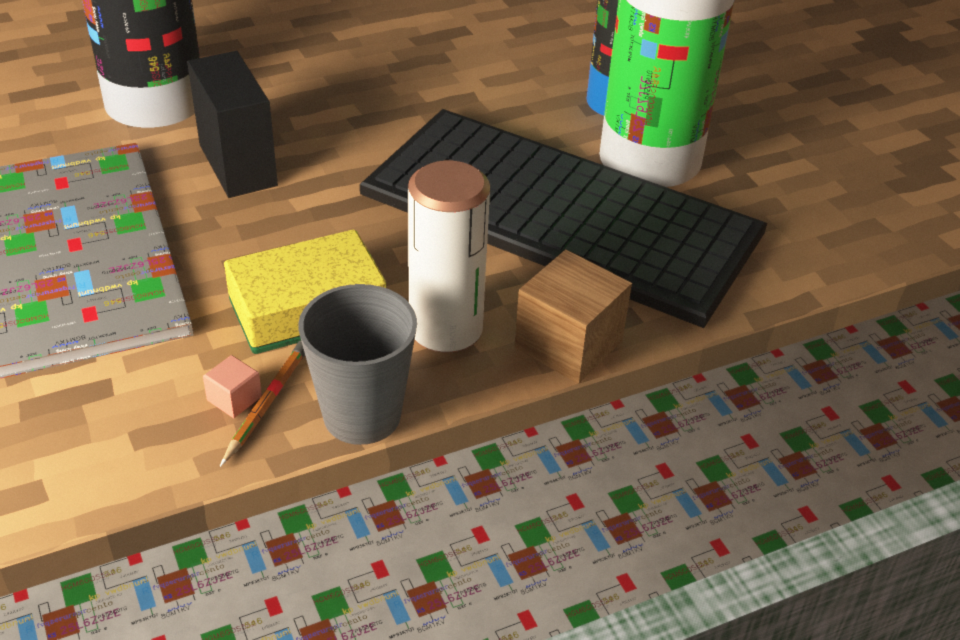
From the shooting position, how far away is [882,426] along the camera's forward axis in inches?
82.98

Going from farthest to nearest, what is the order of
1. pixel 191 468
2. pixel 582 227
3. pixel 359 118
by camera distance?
pixel 359 118
pixel 582 227
pixel 191 468

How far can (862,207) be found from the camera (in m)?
0.998

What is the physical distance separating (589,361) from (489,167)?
22.9 cm

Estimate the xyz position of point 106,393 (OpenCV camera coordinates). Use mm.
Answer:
(-252, 50, 816)

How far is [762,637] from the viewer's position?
0.473 meters

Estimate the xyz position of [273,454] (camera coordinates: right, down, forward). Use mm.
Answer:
(-134, 87, 782)

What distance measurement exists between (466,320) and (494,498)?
3.817 ft

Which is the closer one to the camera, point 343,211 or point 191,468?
point 191,468

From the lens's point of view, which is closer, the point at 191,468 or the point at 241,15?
the point at 191,468

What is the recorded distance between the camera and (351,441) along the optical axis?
2.587ft

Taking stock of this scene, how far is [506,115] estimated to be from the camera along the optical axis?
107.8 centimetres

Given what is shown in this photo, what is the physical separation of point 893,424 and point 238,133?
4.991 feet

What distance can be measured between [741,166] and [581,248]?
202 millimetres

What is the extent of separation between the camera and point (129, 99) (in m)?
1.026

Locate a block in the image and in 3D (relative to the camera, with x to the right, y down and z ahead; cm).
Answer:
(571, 315), at (6.1, -0.3, 80.7)

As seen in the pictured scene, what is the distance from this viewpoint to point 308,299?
2.742 ft

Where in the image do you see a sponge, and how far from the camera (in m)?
(292,283), 0.847 m

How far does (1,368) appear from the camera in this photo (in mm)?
819
